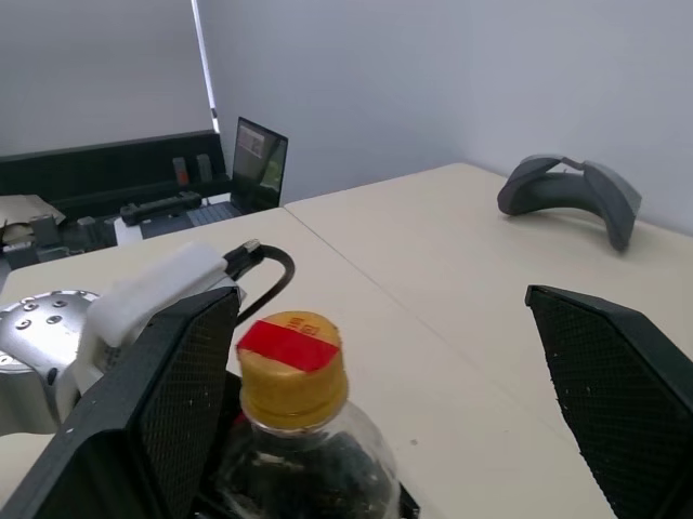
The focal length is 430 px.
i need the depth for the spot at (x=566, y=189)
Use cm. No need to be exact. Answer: Close to 56 cm.
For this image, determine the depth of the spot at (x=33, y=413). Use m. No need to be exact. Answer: I'd estimate 0.18 m.
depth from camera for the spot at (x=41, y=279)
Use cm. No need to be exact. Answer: Roughly 52 cm from the viewpoint.
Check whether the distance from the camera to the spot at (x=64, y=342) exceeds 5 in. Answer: yep
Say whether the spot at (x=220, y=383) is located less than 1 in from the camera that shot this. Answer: nope
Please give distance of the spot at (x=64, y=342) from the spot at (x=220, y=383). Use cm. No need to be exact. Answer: Around 14 cm, point to point.
